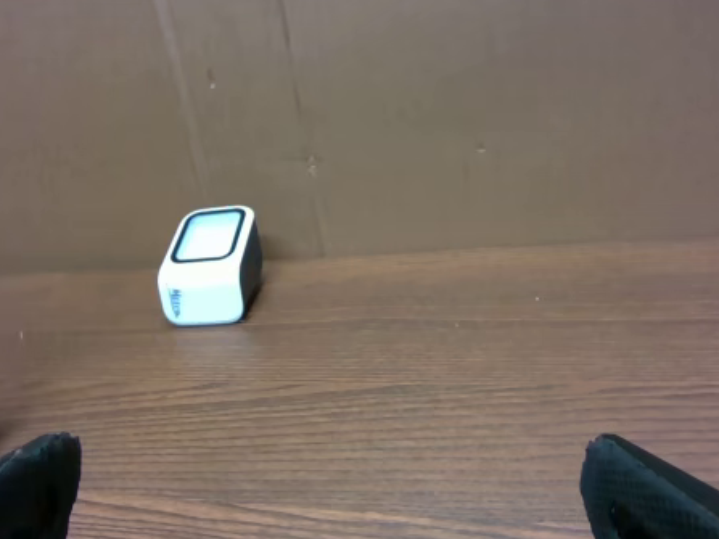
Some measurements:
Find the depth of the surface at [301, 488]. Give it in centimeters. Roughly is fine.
about 33 cm
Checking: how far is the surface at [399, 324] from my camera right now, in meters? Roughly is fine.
about 0.49 m
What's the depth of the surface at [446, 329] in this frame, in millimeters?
about 474 mm
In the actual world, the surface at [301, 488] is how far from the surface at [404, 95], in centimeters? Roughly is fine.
about 41 cm
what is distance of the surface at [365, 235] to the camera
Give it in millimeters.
about 647 mm
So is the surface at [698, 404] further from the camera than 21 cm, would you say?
yes
